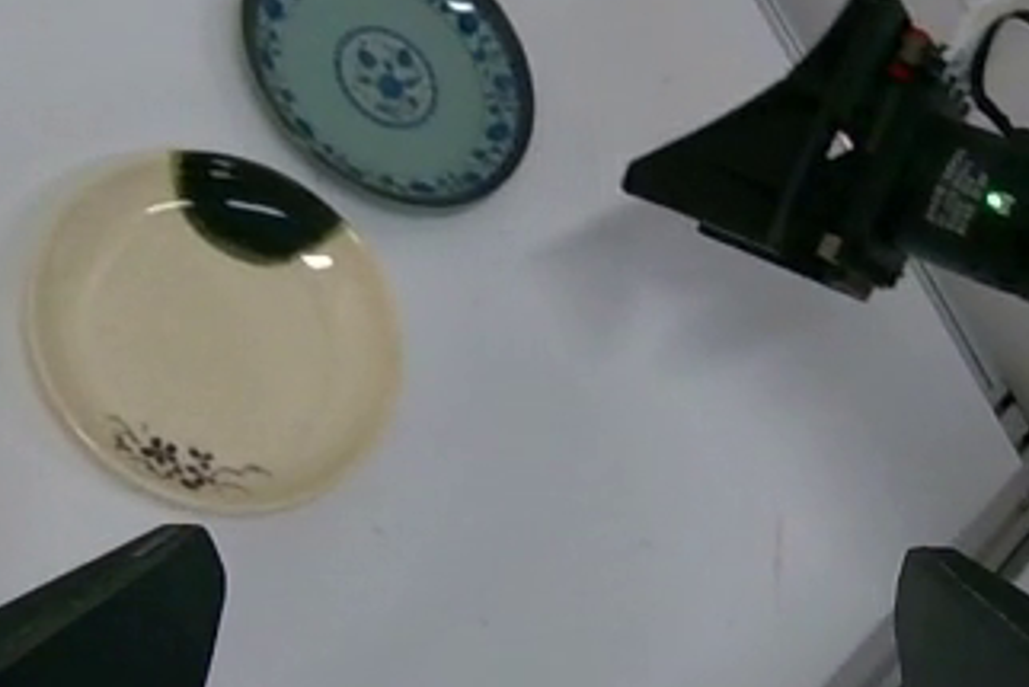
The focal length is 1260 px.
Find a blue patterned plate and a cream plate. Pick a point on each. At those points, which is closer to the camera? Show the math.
Blue patterned plate: at (391, 65), depth: about 60.0 cm
Cream plate: at (212, 343), depth: about 50.5 cm
Compare the depths: 50.5 < 60.0
Closer: cream plate
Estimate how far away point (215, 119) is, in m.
0.54
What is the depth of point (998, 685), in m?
0.11
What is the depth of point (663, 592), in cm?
60.6
